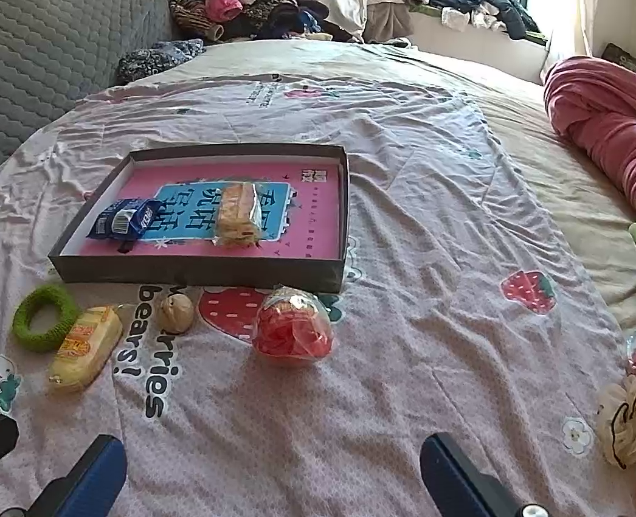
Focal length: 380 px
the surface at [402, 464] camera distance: 19.4 cm
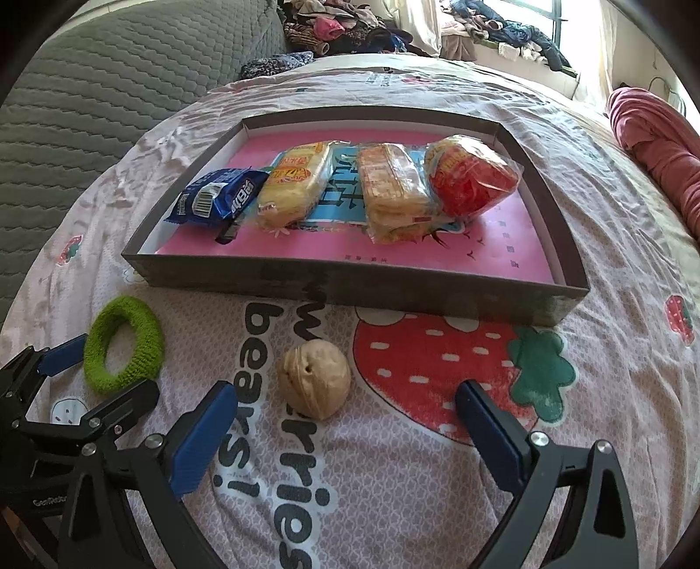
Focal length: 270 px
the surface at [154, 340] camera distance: 12.9 cm
